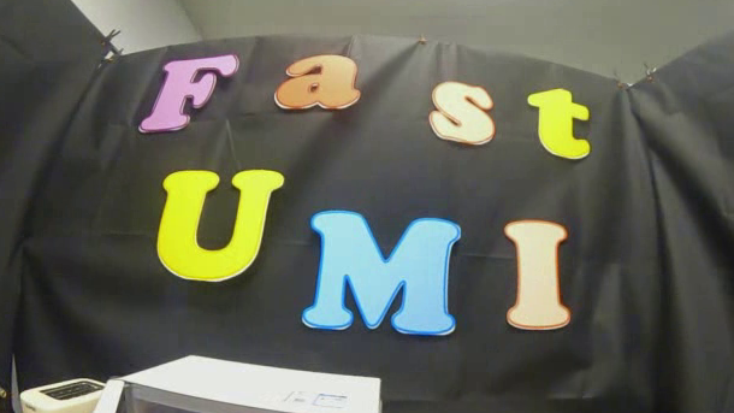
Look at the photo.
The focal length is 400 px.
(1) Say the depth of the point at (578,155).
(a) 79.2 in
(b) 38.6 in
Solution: (b)
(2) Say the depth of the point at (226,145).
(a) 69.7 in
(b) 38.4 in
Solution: (b)
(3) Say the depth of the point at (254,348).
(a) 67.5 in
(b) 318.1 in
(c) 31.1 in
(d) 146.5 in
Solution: (c)
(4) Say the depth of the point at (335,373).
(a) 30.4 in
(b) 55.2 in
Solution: (a)
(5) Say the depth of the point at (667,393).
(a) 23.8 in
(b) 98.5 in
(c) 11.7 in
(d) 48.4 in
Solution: (a)
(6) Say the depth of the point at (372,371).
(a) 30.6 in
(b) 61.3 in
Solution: (a)
